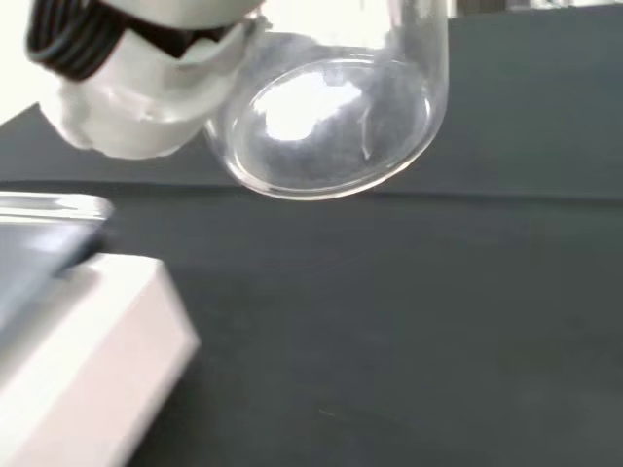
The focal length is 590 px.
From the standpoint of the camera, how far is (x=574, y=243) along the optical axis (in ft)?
0.95

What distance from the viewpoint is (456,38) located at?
552 millimetres

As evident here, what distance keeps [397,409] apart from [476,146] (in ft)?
0.69

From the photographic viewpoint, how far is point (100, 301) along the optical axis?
8.77 inches

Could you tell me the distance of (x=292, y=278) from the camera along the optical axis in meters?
0.30

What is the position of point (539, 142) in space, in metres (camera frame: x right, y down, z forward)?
(0.141, -0.058, 0.375)

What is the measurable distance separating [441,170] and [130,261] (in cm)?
20.4

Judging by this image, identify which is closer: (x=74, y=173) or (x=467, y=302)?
(x=467, y=302)

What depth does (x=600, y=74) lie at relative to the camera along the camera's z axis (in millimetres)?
440

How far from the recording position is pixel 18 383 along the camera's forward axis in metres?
0.19

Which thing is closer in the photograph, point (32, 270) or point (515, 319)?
point (32, 270)

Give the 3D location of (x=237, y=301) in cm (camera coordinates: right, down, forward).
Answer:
(-3.9, 3.3, 29.7)

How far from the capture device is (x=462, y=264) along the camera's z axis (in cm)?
29.3

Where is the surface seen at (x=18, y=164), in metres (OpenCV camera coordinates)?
(-0.237, -0.056, 0.481)

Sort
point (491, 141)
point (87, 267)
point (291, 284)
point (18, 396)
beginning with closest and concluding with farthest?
point (18, 396)
point (87, 267)
point (291, 284)
point (491, 141)

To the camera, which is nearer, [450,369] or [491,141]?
[450,369]

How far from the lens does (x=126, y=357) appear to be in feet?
0.72

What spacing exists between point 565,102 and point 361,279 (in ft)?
0.73

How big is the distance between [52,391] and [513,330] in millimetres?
179

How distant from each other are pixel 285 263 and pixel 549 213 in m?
0.14

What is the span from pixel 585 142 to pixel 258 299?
0.733ft

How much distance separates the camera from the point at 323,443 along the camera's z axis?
0.731 feet

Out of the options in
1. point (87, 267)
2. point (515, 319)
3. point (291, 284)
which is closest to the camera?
point (87, 267)
